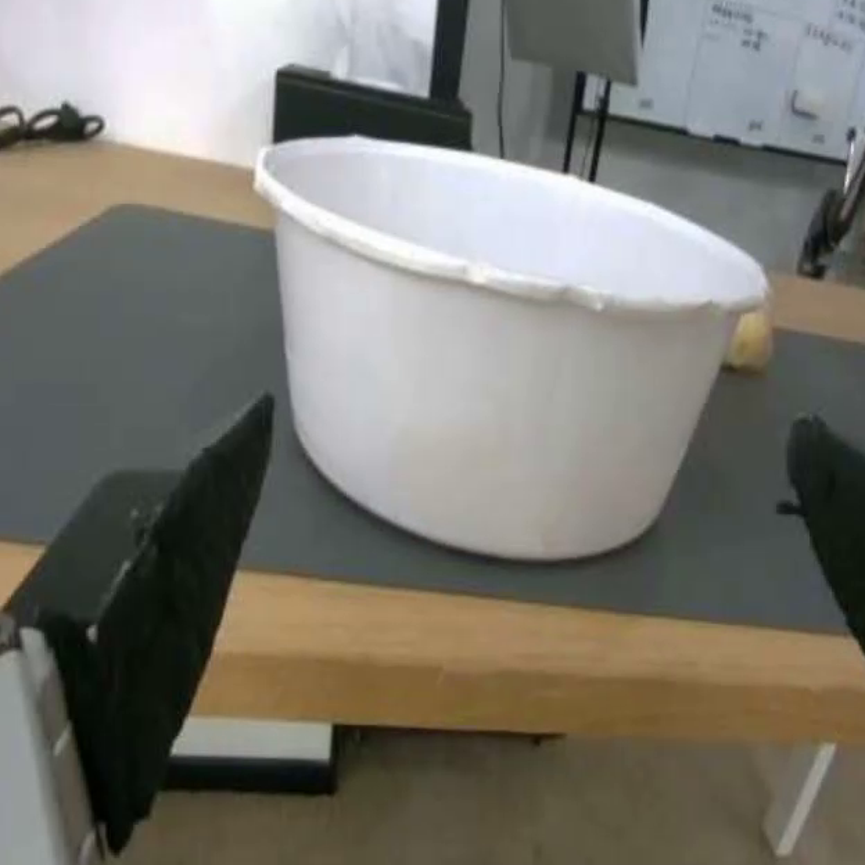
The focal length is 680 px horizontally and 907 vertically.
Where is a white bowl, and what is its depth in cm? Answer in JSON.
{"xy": [506, 330], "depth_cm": 23.0}
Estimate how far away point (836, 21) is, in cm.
281.2
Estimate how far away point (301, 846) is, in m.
1.07
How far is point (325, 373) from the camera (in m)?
0.26
